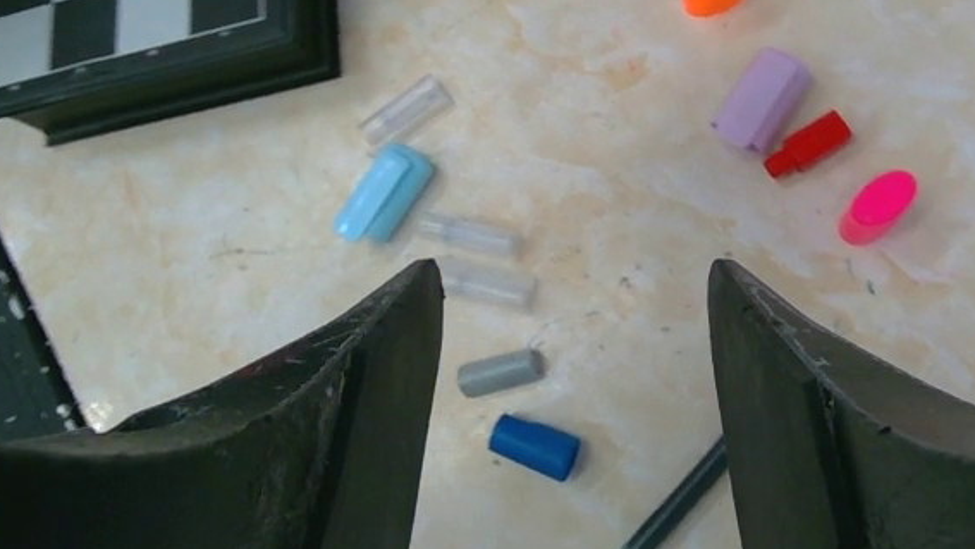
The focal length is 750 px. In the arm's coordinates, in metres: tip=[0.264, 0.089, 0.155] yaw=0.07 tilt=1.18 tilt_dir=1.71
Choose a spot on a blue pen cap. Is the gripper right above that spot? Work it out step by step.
Blue pen cap: pixel (537, 446)
Going straight down, the gripper lands at: (643, 344)
Gap right in the image ≈ -0.039 m
Gap up in the image ≈ -0.037 m
Image right, in the arm's axes = (cos(yaw), sin(yaw)) = (cos(0.07), sin(0.07)) = (0.998, 0.070)
Image up, in the arm's axes = (-sin(yaw), cos(yaw)) = (-0.070, 0.998)
Move = gap right * image right + gap up * image up = -0.039 * (0.998, 0.070) + (-0.037) * (-0.070, 0.998) = (-0.036, -0.040) m
Target = tip + move = (0.264, 0.089) + (-0.036, -0.040) = (0.228, 0.049) m
Length of the move = sqrt((-0.036)^2 + (-0.040)^2) = 0.054 m
Lined up (within 0.02 m)? 0.054 >= 0.02, so no
